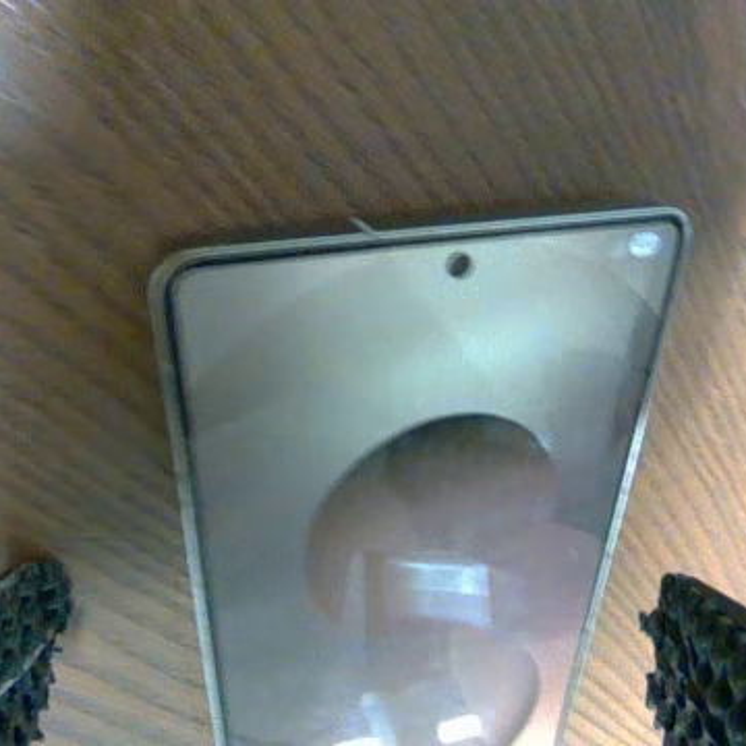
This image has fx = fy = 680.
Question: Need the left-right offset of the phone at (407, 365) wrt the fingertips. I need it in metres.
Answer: 0.006 m right

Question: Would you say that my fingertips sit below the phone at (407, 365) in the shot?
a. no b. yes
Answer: b

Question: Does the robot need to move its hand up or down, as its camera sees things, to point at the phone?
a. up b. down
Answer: a

